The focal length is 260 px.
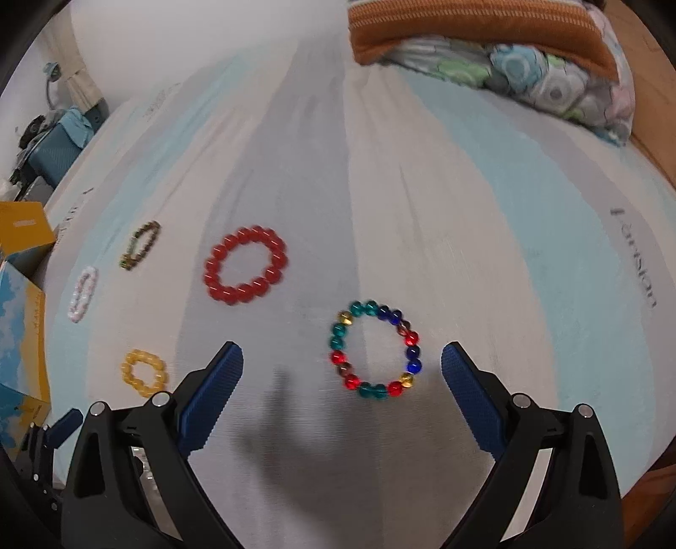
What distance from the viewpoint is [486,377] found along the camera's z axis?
0.262 feet

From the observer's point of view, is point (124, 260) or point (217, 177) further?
point (217, 177)

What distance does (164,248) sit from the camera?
22.6cm

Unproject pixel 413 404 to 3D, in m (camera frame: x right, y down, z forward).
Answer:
(0.042, 0.080, 0.143)

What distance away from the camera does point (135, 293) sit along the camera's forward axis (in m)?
0.200

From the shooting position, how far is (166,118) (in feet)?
1.629

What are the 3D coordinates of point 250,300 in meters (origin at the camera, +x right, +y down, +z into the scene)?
(-0.072, 0.019, 0.189)

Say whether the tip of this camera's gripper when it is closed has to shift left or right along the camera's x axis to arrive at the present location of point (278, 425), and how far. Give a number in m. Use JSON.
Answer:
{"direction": "left", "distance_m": 0.044}

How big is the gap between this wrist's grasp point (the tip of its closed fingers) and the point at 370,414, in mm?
53

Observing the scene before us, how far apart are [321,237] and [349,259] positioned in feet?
0.107

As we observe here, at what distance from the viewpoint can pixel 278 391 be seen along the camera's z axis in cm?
15.4

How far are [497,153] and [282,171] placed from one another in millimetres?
268

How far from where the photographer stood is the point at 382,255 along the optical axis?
0.653ft

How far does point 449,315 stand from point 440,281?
2.7 centimetres

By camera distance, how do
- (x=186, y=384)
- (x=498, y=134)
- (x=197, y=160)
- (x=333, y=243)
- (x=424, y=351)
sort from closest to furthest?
(x=186, y=384) → (x=424, y=351) → (x=333, y=243) → (x=498, y=134) → (x=197, y=160)

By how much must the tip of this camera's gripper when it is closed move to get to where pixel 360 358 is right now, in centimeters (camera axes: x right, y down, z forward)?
(0.9, 1.7, 3.2)

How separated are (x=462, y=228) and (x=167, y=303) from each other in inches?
10.51

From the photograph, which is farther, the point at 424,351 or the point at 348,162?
the point at 348,162

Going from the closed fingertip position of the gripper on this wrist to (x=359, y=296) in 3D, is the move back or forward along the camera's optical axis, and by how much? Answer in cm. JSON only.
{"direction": "forward", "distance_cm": 5.4}

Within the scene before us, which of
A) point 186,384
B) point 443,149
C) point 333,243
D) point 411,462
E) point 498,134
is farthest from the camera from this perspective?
point 498,134

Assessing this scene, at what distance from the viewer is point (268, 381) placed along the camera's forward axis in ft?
0.517

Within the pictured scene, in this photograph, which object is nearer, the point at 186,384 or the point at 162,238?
the point at 186,384

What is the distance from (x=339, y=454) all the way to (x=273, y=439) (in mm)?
42

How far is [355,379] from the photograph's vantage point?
0.503 feet

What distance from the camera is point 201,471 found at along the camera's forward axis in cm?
12.3

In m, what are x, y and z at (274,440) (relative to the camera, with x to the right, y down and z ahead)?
(-0.045, 0.105, 0.137)

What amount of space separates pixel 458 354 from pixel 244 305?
0.153m
